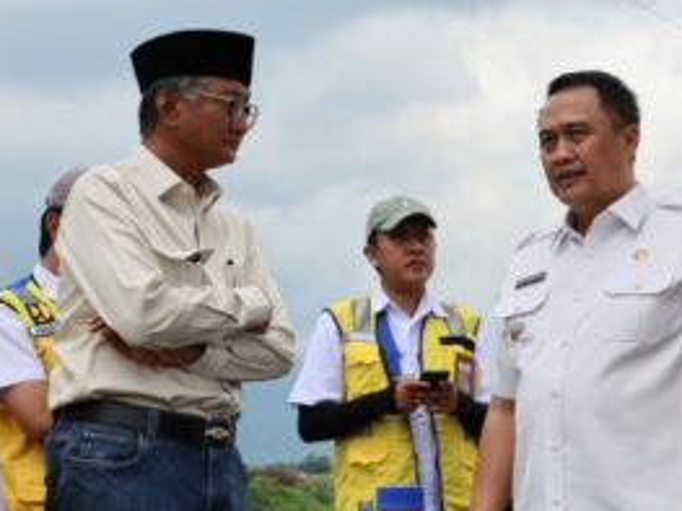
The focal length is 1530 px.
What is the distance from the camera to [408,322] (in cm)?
607

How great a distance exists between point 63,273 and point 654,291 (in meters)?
1.45

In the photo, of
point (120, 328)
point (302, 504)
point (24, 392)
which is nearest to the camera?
point (120, 328)

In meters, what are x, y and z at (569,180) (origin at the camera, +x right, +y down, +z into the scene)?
(0.58, -0.19, 3.87)

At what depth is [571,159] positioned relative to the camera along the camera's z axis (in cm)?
386

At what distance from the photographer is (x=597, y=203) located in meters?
3.89

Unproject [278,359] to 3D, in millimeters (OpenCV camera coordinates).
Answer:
(-152, 254, 3801)

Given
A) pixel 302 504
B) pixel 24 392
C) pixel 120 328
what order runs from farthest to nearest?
pixel 302 504 → pixel 24 392 → pixel 120 328

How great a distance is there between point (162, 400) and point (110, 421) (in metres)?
0.13

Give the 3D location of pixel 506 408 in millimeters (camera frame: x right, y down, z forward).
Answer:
(445, 408, 4099)

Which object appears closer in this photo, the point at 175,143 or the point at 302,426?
the point at 175,143

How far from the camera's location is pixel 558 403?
3.72 m

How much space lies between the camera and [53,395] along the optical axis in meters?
3.72

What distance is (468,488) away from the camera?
5658 mm

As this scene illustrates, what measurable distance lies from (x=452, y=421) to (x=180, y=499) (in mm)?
2318

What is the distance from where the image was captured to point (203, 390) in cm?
367

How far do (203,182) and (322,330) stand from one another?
216 centimetres

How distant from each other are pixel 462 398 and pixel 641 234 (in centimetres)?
204

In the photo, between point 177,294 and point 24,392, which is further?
point 24,392

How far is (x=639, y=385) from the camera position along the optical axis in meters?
3.63

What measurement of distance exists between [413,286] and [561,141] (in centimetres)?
224

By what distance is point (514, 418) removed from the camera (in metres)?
4.06
